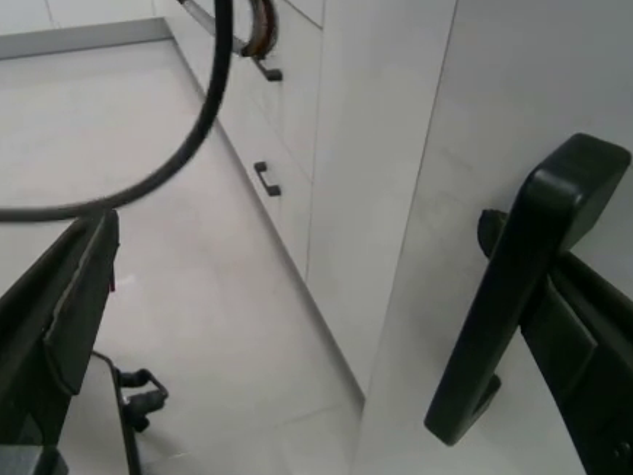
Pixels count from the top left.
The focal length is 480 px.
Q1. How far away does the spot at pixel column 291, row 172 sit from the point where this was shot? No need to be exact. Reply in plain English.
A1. Maybe 81 centimetres.

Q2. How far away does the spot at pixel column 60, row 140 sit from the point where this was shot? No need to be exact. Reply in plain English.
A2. Maybe 133 centimetres.

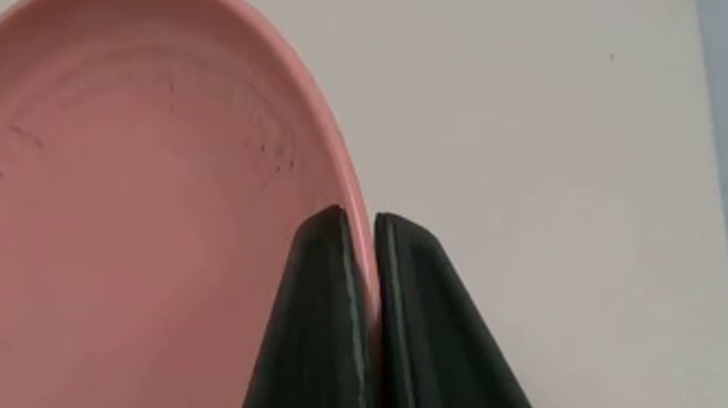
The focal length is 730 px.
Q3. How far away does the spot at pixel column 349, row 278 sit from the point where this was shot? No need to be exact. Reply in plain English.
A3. Maybe 11 centimetres.

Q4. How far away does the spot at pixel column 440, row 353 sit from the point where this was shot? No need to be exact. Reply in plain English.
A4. Maybe 10 centimetres.

